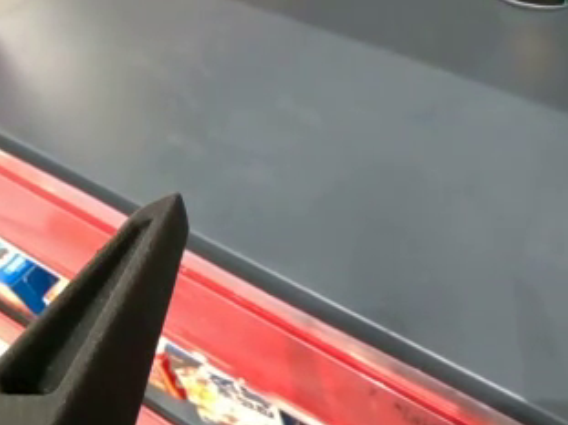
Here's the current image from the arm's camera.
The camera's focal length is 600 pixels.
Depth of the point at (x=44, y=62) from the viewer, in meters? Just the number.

0.278

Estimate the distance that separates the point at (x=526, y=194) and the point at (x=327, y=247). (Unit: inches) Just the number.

3.1

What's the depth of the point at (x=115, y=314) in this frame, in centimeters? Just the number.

9.2

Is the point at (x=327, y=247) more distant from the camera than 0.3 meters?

no

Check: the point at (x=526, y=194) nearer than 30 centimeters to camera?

yes

